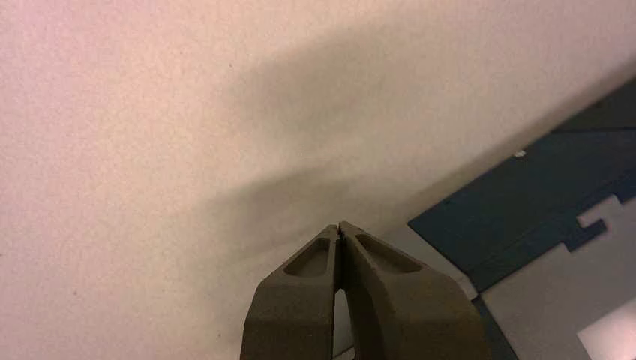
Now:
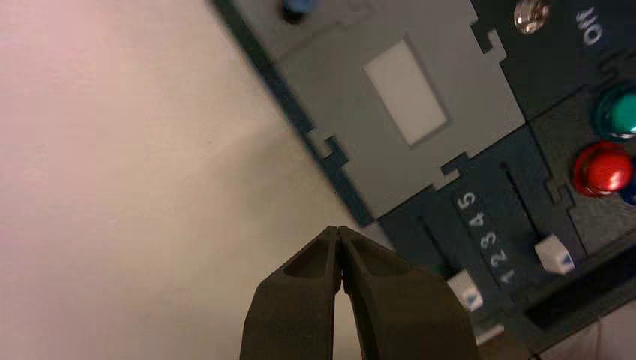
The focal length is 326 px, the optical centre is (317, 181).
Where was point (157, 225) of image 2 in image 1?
out of view
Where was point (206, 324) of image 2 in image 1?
out of view
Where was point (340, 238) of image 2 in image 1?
on the gripper
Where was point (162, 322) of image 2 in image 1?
out of view
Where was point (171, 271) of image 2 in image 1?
out of view
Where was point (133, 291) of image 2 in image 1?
out of view
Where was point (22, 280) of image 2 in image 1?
out of view
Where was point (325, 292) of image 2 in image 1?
on the gripper
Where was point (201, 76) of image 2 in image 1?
hidden
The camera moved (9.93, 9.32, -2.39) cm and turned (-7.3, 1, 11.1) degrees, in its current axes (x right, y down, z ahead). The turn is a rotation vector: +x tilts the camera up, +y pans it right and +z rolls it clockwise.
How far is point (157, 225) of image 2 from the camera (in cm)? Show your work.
Match in image 1: out of view, so can't triangulate
Estimated depth ≈ 26.6 cm
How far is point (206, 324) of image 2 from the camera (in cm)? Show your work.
Match in image 1: out of view, so can't triangulate
Estimated depth ≈ 29.1 cm
